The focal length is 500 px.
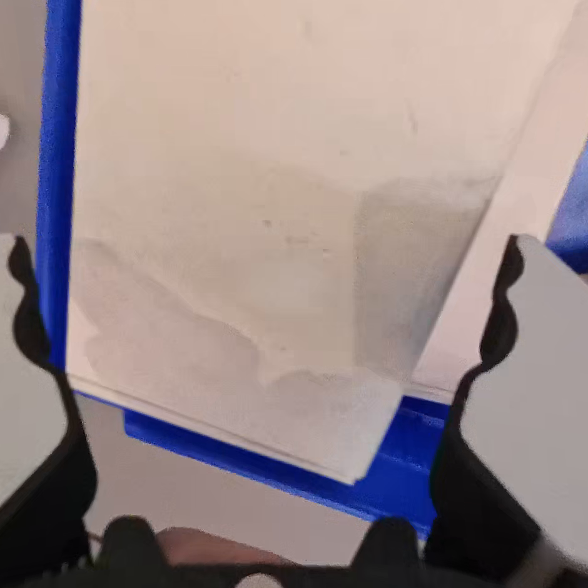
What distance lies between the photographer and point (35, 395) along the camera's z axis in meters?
0.075

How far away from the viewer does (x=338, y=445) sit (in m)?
0.161

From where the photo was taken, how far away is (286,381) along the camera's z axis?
15.2cm

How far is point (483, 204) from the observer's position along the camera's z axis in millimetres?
118

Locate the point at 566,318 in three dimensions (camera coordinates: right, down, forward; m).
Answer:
(0.048, 0.004, 0.094)

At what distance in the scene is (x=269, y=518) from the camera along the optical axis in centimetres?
35.3

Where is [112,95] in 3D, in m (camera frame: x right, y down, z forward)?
(-0.046, -0.050, 0.119)

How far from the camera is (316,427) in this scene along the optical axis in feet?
0.520

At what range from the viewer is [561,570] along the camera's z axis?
0.061 metres

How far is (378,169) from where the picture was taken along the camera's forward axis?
0.117 meters

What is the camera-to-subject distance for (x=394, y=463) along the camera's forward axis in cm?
20.3

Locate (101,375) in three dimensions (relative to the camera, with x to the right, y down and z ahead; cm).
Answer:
(-6.4, 2.6, 16.4)
